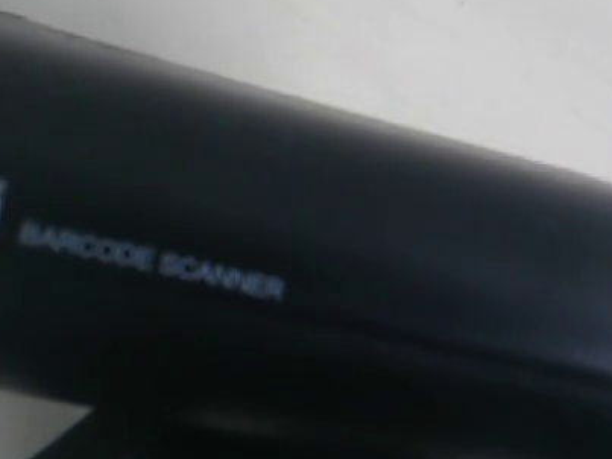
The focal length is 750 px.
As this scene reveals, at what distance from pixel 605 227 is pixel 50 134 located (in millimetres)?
57

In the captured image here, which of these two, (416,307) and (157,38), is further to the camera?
(157,38)

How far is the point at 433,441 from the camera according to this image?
78 mm

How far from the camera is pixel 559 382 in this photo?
7.4cm

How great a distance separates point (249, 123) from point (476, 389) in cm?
3.5

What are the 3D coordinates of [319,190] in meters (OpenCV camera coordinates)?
(0.001, -0.004, 0.074)

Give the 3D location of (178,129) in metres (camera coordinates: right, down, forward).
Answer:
(-0.012, -0.010, 0.074)

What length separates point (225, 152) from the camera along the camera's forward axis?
7.4 centimetres

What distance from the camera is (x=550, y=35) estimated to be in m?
0.20

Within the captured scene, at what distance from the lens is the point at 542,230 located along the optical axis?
3.02 inches

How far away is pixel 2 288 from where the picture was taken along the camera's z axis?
0.232 feet

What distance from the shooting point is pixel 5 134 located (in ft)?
0.23

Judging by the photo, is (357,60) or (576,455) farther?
(357,60)

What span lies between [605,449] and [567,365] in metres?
0.01

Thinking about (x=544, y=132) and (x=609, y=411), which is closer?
(x=609, y=411)

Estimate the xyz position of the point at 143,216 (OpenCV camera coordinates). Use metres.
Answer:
(-0.015, -0.001, 0.070)

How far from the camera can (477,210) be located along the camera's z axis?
0.08 meters

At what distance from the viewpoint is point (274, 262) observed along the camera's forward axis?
71mm

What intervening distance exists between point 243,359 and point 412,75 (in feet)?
0.46
